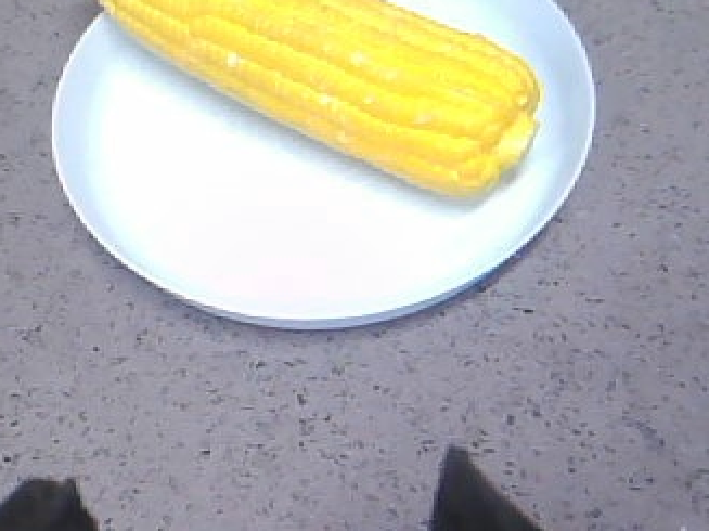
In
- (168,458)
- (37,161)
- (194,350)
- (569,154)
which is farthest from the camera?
(37,161)

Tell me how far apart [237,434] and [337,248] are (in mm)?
72

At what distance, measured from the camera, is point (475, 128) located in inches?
13.03

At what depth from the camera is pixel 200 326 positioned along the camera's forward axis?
1.102 feet

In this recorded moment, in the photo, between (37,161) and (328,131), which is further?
(37,161)

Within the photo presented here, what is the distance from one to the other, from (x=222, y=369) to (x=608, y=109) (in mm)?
167

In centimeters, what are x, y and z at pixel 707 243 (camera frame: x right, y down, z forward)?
(11.1, -0.6, 35.1)

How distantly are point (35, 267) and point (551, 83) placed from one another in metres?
0.188

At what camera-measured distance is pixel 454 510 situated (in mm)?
119

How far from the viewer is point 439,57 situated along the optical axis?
337 mm

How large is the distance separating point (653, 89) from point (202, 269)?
6.83 inches

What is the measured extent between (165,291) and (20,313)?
5.6 cm

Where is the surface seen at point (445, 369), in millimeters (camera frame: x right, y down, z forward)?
(28, 32, 326)

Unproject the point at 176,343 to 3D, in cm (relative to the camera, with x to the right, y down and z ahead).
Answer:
(-5.6, 2.5, 33.2)

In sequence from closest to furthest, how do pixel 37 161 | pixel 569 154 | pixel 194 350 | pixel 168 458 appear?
pixel 168 458 → pixel 194 350 → pixel 569 154 → pixel 37 161

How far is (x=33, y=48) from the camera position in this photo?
0.415m

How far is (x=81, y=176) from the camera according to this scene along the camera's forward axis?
13.93 inches

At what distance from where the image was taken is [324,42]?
34.2 centimetres

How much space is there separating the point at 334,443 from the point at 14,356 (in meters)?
0.107

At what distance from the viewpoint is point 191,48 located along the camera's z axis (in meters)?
0.363

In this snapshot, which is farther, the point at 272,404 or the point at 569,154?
the point at 569,154

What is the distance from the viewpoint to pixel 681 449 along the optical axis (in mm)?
310

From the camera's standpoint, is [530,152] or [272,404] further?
[530,152]
